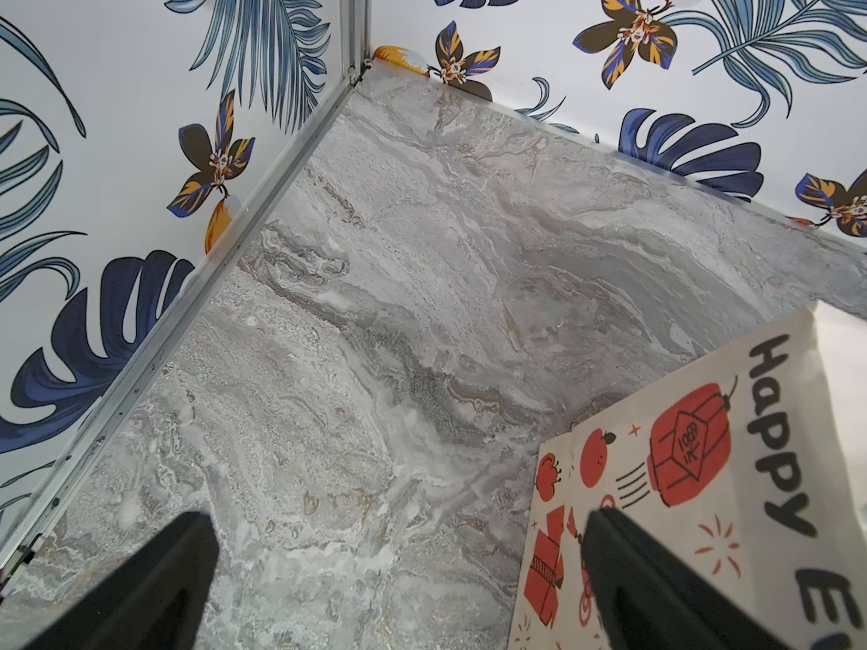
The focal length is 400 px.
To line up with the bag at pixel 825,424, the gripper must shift right.
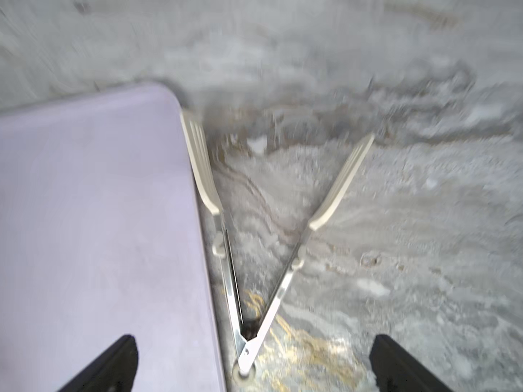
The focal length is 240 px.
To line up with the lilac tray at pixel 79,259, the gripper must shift left.
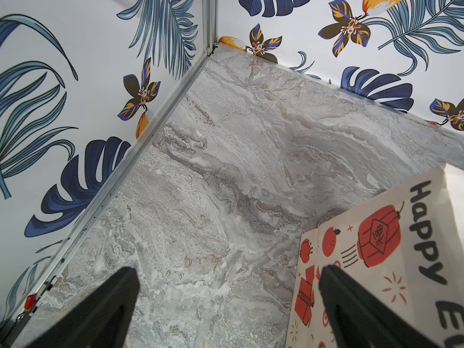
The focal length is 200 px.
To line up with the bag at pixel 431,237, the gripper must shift right.
